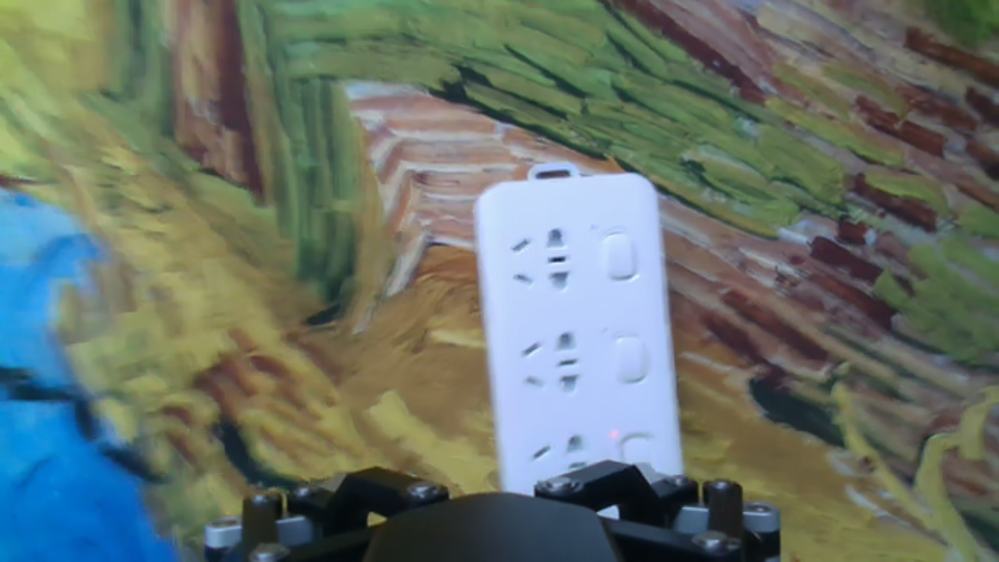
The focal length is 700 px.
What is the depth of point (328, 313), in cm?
29.6
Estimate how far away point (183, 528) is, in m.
0.293
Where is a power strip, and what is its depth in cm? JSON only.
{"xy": [573, 297], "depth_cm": 27.7}
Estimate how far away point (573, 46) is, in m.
0.301
